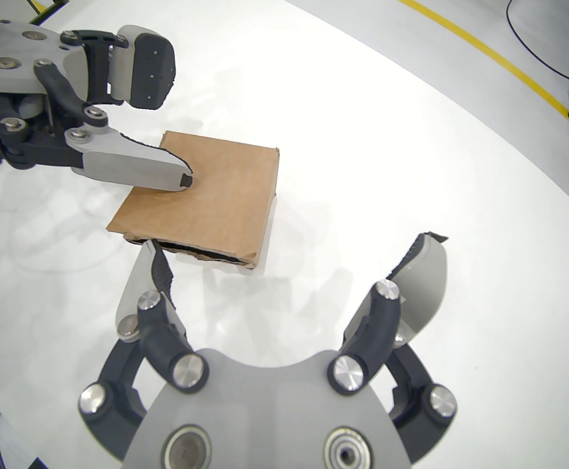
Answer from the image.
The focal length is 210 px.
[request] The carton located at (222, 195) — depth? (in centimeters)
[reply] 12.0
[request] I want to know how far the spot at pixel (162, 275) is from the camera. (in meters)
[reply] 0.102
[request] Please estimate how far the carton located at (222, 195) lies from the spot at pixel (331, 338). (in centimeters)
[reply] 16.7
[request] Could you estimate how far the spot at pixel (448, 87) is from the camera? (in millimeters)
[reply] 997
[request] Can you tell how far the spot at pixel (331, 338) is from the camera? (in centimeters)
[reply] 19.6
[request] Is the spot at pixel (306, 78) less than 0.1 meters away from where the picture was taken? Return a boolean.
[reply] False
